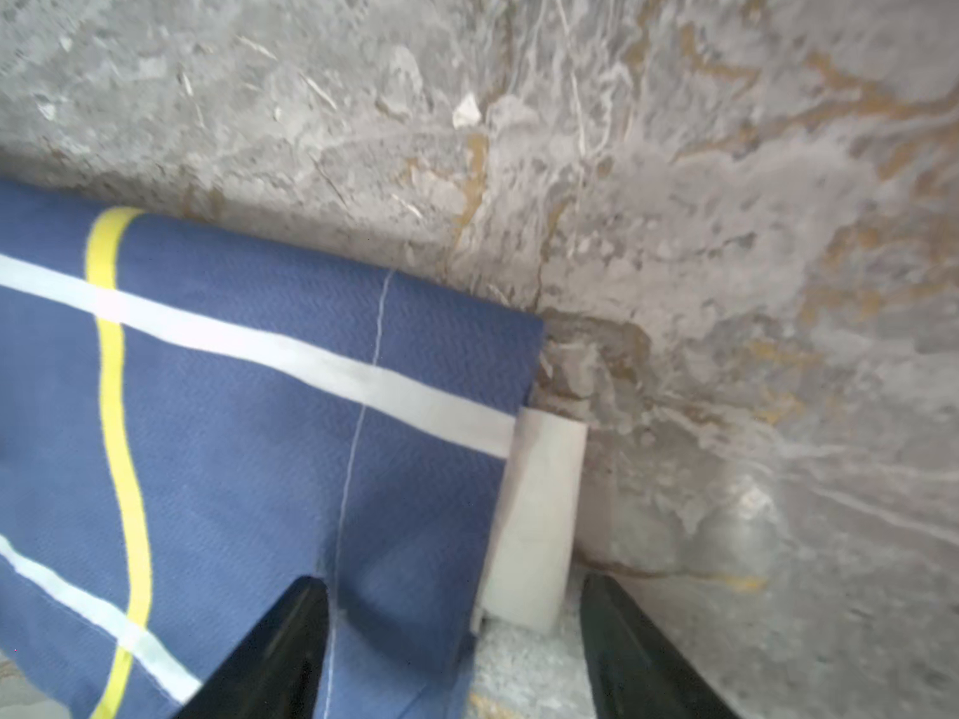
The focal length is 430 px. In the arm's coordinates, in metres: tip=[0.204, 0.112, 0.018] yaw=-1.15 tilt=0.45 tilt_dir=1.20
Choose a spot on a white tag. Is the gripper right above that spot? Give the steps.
White tag: at (537, 506)
Where the gripper would land: (467, 600)
Offset right in the picture ≈ 0.013 m
Offset up in the picture ≈ 0.020 m
Picture right, in the arm's axes = (cos(yaw), sin(yaw)) = (cos(-1.15), sin(-1.15)) = (0.408, -0.913)
Picture up, in the arm's axes = (-sin(yaw), cos(yaw)) = (0.913, 0.408)
Move = offset right * picture right + offset up * picture up = 0.013 * (0.408, -0.913) + 0.020 * (0.913, 0.408) = (0.024, -0.004) m
New position = tip + move = (0.204, 0.112) + (0.024, -0.004) = (0.228, 0.108) m
Length of the move = sqrt(0.024^2 + (-0.004)^2) = 0.024 m
Lined up (within 0.02 m)? 0.024 >= 0.02, so no
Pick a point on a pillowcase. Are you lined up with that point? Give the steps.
Pillowcase: at (234, 443)
Where the gripper would land: (467, 600)
Offset right in the picture ≈ -0.058 m
Offset up in the picture ≈ 0.029 m
Picture right, in the arm's axes = (cos(yaw), sin(yaw)) = (cos(-1.15), sin(-1.15)) = (0.408, -0.913)
Picture up, in the arm's axes = (-sin(yaw), cos(yaw)) = (0.913, 0.408)
Move = offset right * picture right + offset up * picture up = -0.058 * (0.408, -0.913) + 0.029 * (0.913, 0.408) = (0.003, 0.065) m
New position = tip + move = (0.204, 0.112) + (0.003, 0.065) = (0.207, 0.177) m
Length of the move = sqrt(0.003^2 + 0.065^2) = 0.065 m
Lined up (within 0.02 m)? 0.065 >= 0.02, so no
